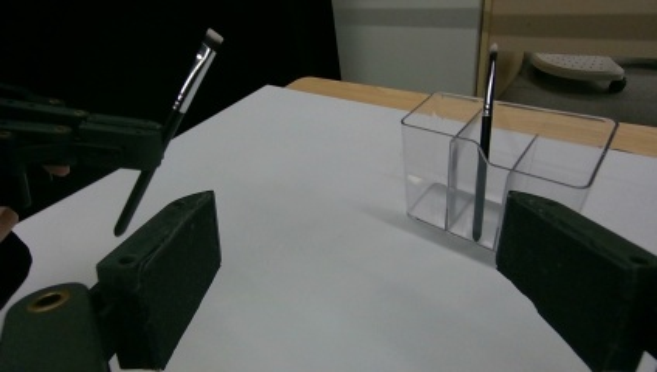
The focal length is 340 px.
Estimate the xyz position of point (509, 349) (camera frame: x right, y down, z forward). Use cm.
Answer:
(11.7, 10.5, 21.4)

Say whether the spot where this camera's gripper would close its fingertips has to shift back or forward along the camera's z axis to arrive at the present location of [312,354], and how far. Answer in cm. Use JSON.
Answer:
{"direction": "forward", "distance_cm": 12.3}

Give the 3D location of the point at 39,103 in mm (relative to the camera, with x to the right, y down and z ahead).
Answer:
(-166, -48, 193)

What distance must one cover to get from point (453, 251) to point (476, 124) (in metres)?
0.105

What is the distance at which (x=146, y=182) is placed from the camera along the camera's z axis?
206 mm

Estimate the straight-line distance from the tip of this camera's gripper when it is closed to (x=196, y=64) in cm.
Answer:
13.2

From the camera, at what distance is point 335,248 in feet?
1.002

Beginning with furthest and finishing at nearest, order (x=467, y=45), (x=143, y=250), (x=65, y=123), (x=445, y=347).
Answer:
(x=467, y=45), (x=445, y=347), (x=65, y=123), (x=143, y=250)

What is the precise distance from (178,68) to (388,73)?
0.970m

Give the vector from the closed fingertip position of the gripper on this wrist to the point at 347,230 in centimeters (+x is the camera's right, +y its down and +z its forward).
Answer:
(1.1, 3.3, 20.9)

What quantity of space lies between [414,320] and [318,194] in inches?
6.76

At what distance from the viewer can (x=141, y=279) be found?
6.0 centimetres

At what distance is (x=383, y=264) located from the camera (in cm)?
28.3

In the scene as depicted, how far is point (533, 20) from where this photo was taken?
1194 mm

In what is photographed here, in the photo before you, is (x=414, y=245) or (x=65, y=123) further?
(x=414, y=245)

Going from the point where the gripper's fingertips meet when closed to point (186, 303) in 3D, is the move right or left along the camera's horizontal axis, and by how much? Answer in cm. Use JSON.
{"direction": "left", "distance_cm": 4.1}

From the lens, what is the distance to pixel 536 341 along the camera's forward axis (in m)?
0.215

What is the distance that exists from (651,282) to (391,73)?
172.5 cm

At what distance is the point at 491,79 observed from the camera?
0.823 ft

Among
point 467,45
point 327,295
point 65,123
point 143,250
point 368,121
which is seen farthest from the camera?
point 467,45

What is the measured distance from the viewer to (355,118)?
0.487 metres

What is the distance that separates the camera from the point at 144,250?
6.4 cm

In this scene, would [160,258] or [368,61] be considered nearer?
[160,258]

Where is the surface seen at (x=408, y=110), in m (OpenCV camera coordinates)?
(0.125, -0.117, 0.517)

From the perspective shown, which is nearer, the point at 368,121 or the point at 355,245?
the point at 355,245

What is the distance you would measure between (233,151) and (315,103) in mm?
162

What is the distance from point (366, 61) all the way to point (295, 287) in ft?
5.308
